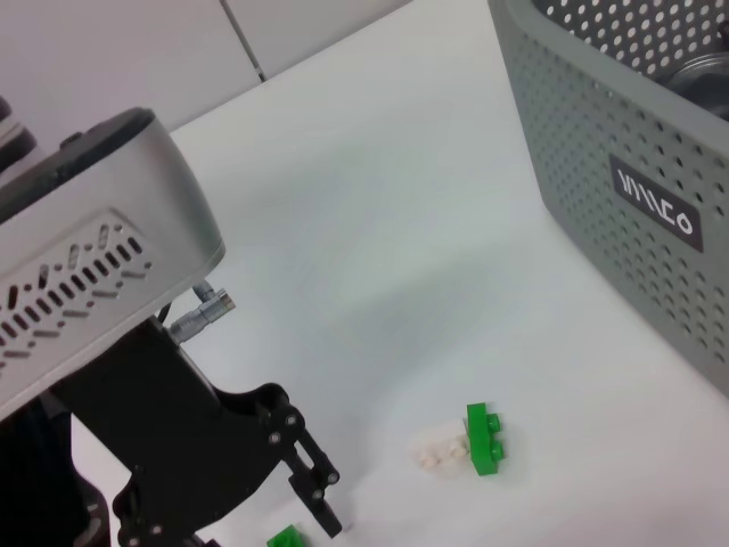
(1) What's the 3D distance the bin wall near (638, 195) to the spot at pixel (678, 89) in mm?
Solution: The distance is about 114 mm.
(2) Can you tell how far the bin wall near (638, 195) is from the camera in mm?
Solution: It's 286 mm away.
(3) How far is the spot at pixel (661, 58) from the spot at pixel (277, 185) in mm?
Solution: roughly 306 mm
